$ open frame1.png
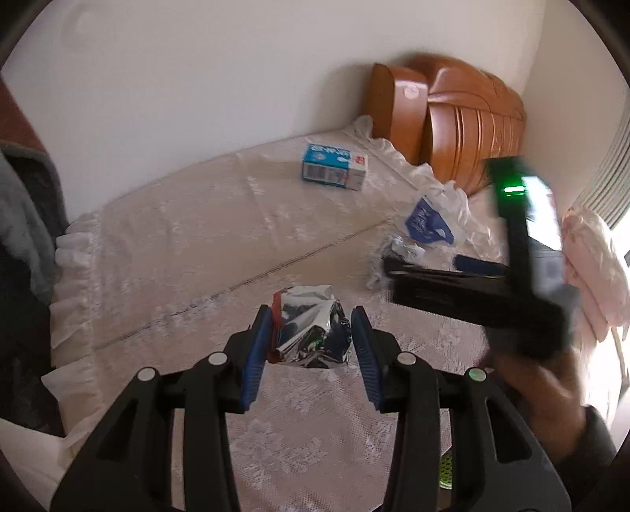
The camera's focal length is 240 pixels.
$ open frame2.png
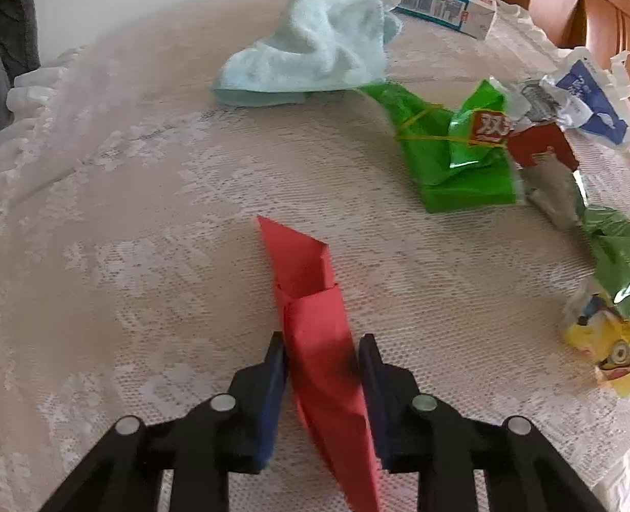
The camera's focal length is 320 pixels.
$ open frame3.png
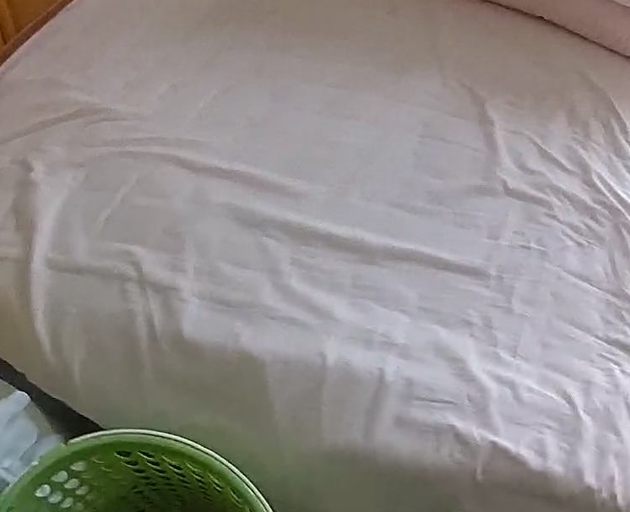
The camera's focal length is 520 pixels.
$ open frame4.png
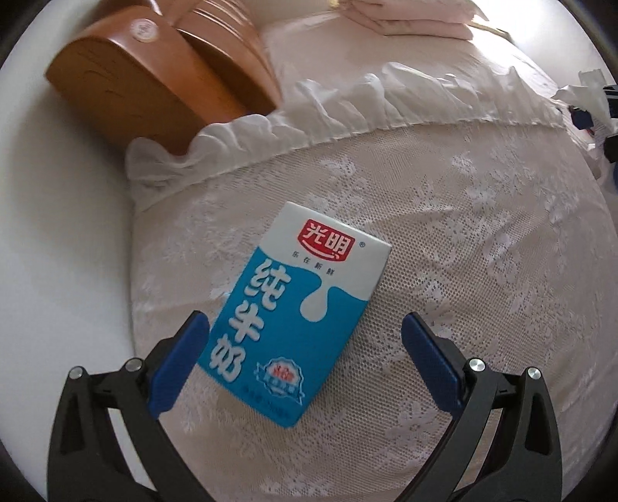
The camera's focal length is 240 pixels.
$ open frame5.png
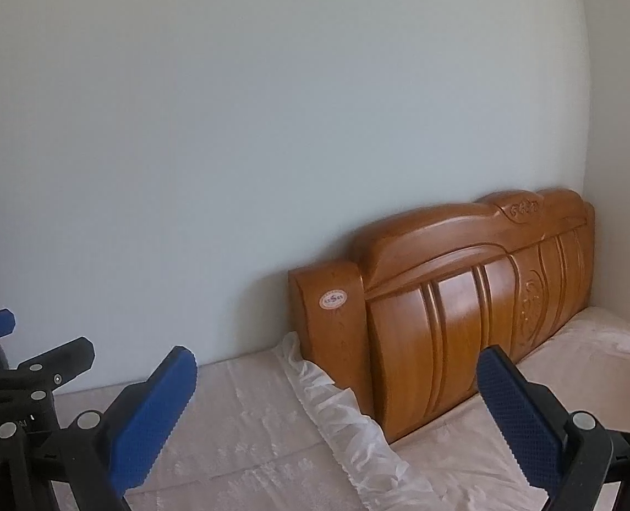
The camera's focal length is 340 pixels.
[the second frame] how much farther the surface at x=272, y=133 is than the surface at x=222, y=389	5.6 cm.
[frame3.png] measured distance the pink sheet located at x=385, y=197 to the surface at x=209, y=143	21.7 cm.
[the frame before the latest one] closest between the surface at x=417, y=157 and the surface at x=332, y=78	The surface at x=417, y=157.
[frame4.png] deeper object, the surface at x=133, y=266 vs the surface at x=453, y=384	The surface at x=133, y=266.
